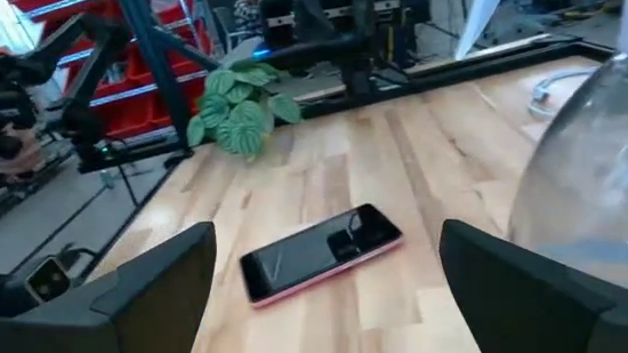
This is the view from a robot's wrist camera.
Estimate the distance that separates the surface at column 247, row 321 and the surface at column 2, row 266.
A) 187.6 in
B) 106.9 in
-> B
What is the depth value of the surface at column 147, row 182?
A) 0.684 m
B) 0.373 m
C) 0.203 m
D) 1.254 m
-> A
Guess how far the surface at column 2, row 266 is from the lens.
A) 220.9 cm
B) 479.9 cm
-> A
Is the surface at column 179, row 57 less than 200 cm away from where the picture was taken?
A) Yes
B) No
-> A
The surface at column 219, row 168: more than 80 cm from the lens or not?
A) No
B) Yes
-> A
